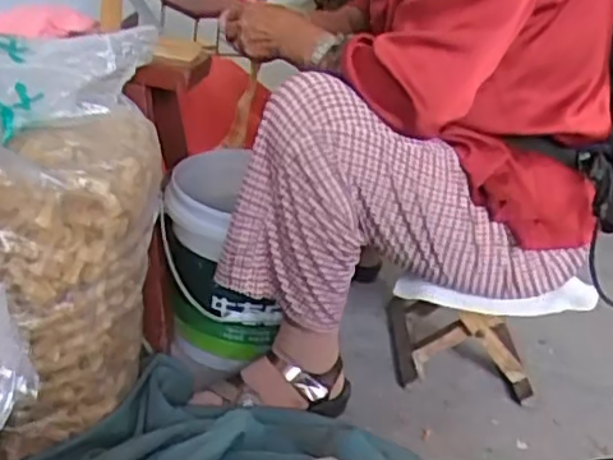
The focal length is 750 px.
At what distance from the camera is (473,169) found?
891mm

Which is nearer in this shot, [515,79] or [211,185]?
[515,79]

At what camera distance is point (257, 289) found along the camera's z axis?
0.923 m

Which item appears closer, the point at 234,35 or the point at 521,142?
the point at 521,142

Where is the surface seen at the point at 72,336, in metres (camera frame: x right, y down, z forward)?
(-0.253, 0.115, 0.788)

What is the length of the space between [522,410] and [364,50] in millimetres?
596

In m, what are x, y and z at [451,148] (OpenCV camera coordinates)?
(0.171, -0.096, 0.903)

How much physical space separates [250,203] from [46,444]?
35.6 centimetres

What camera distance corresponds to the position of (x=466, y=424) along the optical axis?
3.524ft

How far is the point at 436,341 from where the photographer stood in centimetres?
114.9

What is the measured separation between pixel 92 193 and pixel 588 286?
66.5cm

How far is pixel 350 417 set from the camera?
1.037 metres

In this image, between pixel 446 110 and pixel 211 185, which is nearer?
pixel 446 110

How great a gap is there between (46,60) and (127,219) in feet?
0.637

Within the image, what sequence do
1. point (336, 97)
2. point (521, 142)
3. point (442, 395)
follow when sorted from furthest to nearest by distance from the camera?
point (442, 395)
point (521, 142)
point (336, 97)

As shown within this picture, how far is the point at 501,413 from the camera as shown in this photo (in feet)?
3.655

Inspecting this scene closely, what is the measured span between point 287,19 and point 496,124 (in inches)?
11.78

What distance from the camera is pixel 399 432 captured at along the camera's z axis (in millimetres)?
1051

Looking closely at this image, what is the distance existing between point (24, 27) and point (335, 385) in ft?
2.189

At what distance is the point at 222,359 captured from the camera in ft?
3.635

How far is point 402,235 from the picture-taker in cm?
92.9

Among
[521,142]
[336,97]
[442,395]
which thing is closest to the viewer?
[336,97]

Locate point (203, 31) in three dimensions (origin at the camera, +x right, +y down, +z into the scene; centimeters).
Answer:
(-33.9, -65.6, 244.5)
